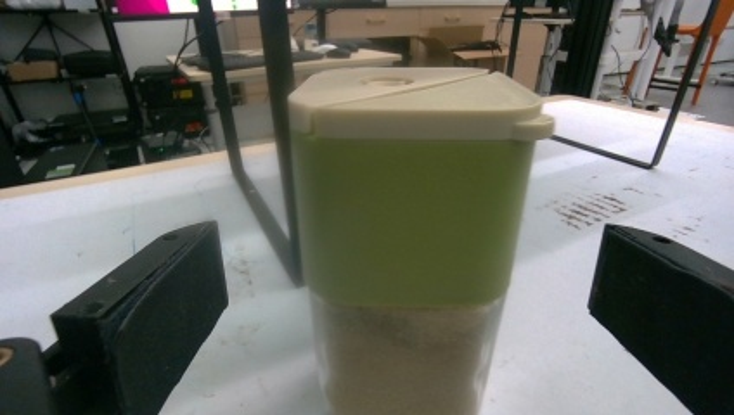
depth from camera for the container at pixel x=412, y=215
8.8 centimetres
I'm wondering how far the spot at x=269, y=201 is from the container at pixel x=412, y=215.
24.6 centimetres
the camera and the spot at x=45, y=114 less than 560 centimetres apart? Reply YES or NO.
YES
